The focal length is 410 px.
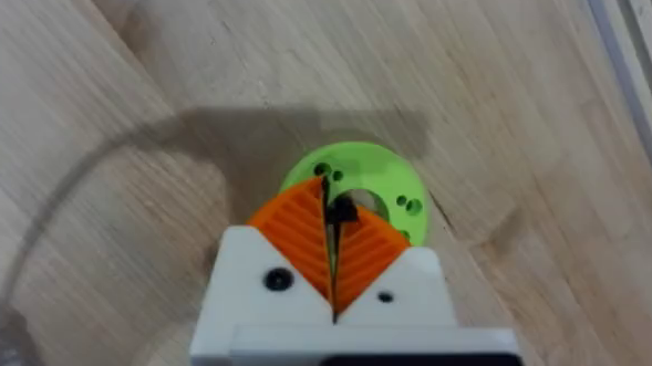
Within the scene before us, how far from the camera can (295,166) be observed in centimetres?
22.7

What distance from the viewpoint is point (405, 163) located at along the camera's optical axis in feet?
0.74

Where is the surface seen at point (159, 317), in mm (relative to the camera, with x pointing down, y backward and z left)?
(74, -223, 91)

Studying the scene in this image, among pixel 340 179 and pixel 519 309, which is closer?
pixel 340 179

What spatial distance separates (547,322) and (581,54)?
0.18 meters

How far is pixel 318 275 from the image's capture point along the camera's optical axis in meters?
0.15

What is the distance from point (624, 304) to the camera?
0.30 m

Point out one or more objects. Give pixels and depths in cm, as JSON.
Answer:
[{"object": "green disc", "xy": [393, 179], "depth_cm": 22.4}, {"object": "small black screw", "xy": [343, 211], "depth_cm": 18.0}]

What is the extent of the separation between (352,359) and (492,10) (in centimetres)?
23.2

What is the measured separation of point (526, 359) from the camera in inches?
11.10

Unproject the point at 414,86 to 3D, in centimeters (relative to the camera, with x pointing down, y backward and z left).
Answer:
(-5.8, -24.2, -5.3)

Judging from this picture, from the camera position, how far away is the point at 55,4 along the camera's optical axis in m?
0.20

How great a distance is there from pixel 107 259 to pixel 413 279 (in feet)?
0.53

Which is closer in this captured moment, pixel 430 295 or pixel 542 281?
pixel 430 295

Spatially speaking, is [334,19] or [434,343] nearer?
[434,343]

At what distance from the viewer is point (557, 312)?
0.933ft

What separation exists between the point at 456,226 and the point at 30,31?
0.26m

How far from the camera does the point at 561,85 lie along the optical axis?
266 millimetres
